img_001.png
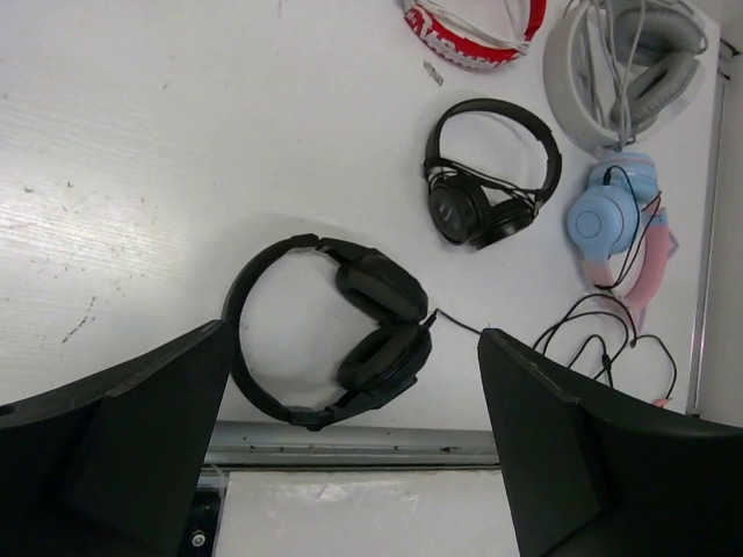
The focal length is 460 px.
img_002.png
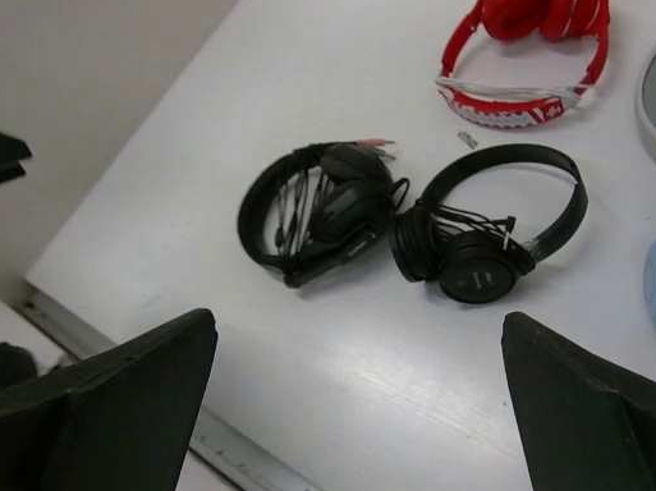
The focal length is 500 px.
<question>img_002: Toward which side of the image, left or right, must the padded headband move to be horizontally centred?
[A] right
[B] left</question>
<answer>[B] left</answer>
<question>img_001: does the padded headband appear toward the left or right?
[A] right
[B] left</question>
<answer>[A] right</answer>
